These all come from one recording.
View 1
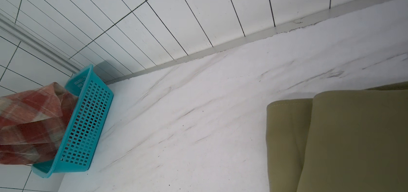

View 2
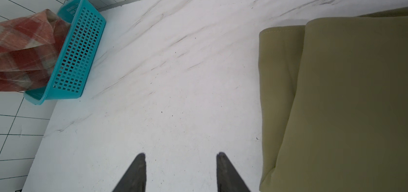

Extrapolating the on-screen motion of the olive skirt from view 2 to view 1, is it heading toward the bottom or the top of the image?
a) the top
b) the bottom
b
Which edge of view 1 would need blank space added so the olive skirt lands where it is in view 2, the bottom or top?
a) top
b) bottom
b
